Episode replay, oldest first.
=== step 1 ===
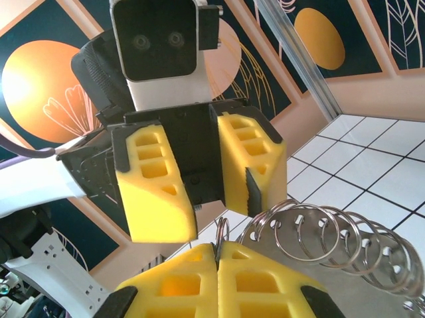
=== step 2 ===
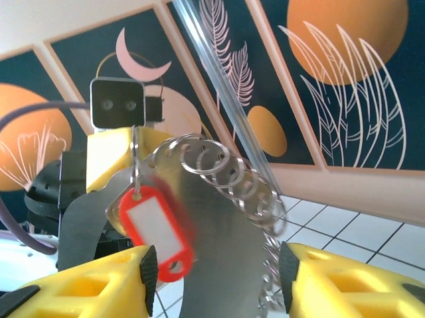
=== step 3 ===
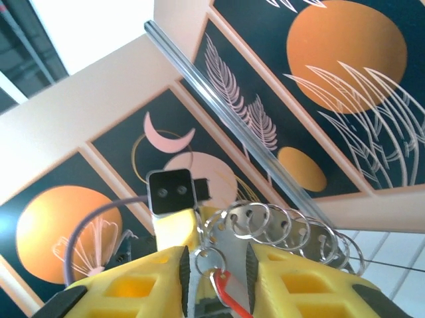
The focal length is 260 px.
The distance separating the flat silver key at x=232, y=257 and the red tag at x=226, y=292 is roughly 1.0 inches.
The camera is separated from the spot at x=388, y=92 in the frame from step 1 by 23.7 inches.
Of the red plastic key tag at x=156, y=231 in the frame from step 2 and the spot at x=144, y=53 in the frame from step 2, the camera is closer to the red plastic key tag at x=156, y=231 in the frame from step 2.
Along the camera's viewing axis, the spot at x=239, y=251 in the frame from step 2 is 5.1 inches out.
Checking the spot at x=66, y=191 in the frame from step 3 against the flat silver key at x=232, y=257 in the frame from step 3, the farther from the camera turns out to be the spot at x=66, y=191 in the frame from step 3.
